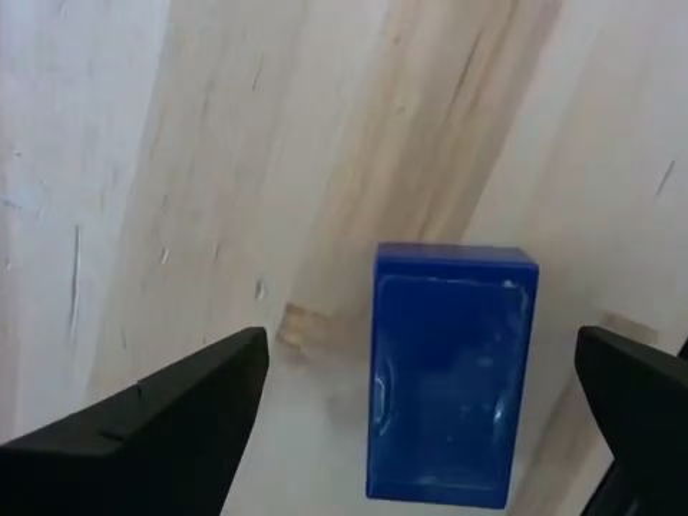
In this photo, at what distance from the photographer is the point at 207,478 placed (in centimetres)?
8.1

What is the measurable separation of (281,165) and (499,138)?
0.166 ft

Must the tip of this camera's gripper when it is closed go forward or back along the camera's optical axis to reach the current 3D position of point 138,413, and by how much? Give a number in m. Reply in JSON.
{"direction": "back", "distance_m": 0.041}

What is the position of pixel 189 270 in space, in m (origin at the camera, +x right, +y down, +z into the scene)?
(-0.038, 0.003, 0.119)

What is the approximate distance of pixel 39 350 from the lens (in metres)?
0.130

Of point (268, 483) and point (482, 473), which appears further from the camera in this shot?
point (268, 483)

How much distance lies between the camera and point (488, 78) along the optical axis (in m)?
0.100

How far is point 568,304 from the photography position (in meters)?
0.111

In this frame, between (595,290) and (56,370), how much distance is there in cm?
14.3

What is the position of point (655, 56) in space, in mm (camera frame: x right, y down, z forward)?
(68, -44, 95)

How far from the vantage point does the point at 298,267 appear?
116 millimetres

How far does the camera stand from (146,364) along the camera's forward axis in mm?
128

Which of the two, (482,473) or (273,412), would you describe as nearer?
(482,473)

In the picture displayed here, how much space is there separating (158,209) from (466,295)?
0.076 meters

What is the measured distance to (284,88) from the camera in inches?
4.15

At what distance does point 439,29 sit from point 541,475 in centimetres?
11.8

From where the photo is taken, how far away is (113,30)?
106 millimetres

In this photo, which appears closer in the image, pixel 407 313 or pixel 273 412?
pixel 407 313

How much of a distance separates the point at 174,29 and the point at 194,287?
0.060 metres

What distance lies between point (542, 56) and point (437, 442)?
8.7 cm

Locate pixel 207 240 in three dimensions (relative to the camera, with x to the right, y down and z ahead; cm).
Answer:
(-3.3, -0.4, 11.7)

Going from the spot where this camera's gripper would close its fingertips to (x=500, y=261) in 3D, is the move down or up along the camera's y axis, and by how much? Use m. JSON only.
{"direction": "up", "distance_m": 0.019}

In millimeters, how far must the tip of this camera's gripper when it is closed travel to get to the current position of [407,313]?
18

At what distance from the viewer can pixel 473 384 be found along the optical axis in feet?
0.313

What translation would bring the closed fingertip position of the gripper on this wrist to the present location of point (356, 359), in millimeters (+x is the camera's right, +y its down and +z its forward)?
(-16, 6, 13)
